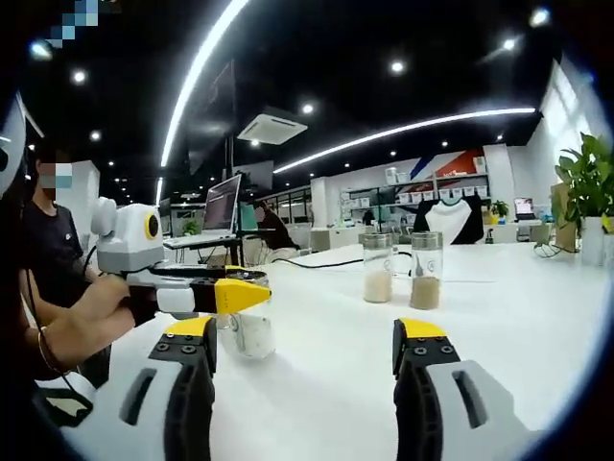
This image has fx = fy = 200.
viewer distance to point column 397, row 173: 486.2 cm.
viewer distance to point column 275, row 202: 574.5 cm.
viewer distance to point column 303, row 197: 565.3 cm.
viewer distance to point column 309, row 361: 18.8 cm.
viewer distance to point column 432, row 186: 417.0 cm.
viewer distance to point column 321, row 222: 555.8 cm.
